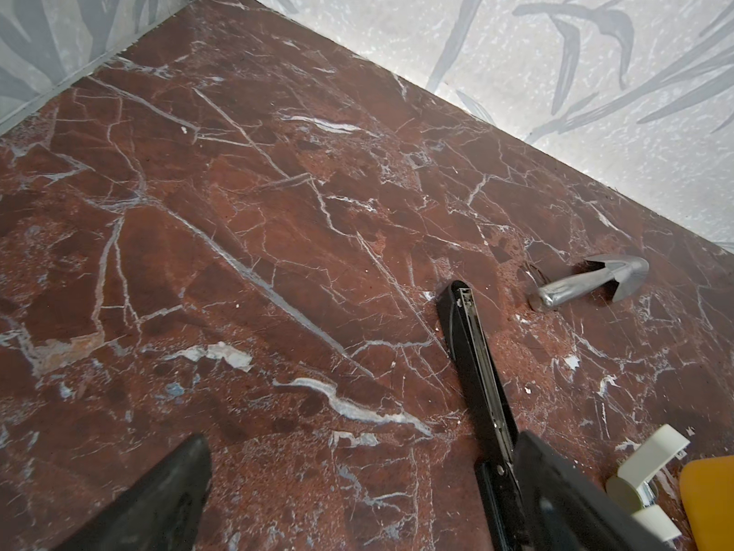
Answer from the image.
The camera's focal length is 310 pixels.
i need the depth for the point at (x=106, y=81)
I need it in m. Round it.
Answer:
0.29 meters.
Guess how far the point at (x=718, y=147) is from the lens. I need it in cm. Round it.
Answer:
53 centimeters.
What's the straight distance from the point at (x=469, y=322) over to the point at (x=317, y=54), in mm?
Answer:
409 millimeters.
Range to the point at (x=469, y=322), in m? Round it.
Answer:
0.27 meters.
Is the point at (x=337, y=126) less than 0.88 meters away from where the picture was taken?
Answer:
Yes.
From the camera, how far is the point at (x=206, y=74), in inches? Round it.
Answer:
13 inches.
